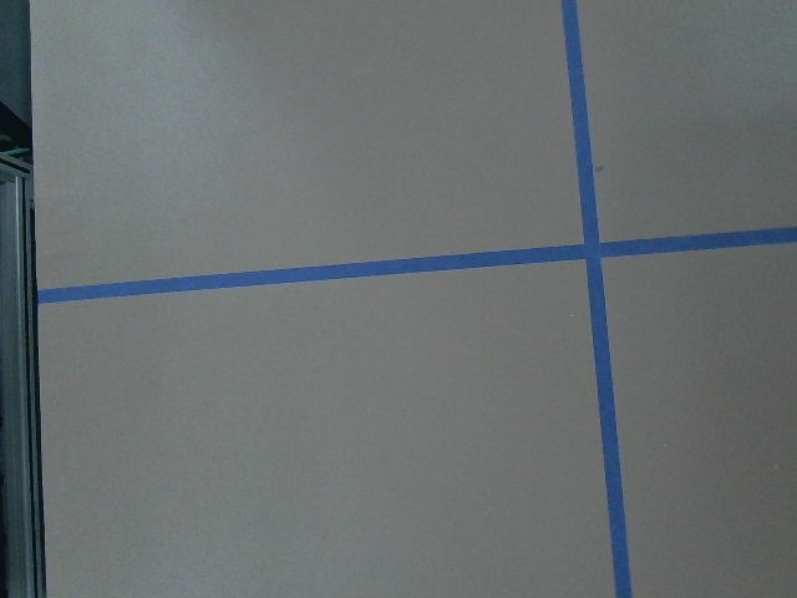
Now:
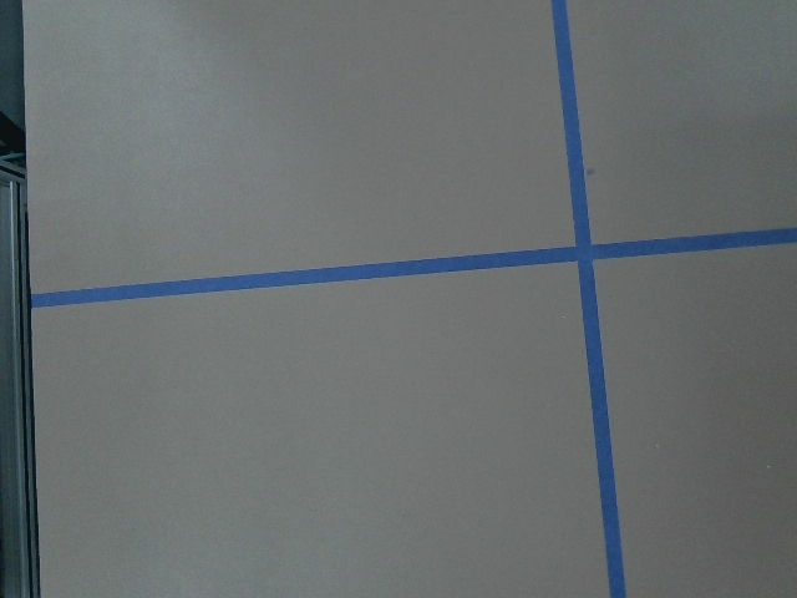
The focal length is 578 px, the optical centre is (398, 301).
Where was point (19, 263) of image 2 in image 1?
[25, 258]
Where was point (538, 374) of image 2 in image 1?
[545, 372]
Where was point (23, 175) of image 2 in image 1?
[28, 170]
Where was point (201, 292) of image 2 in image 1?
[207, 288]
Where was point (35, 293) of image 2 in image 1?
[42, 289]
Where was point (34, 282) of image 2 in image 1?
[40, 278]
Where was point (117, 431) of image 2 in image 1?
[123, 427]
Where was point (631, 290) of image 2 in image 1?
[639, 289]
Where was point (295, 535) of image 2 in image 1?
[301, 532]
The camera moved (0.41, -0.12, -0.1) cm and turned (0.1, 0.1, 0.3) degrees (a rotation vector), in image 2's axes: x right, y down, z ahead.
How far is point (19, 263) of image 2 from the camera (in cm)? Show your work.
Same point in image 1: (25, 258)
Lens distortion: small
With the camera's turn undone = (25, 258) rotated by (-0.1, -0.1, -0.3) degrees = (23, 261)
Parallax in x = 23 - 19 = 4 px, too small to triangulate
Depth by eye ≈ 46.6 cm
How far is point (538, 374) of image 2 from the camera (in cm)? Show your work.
Same point in image 1: (545, 372)
Lens distortion: small
With the camera's turn undone = (545, 372) rotated by (-0.1, -0.1, -0.3) degrees = (544, 372)
Parallax in x = 544 - 538 = 6 px, too small to triangulate
Depth by eye ≈ 39.2 cm
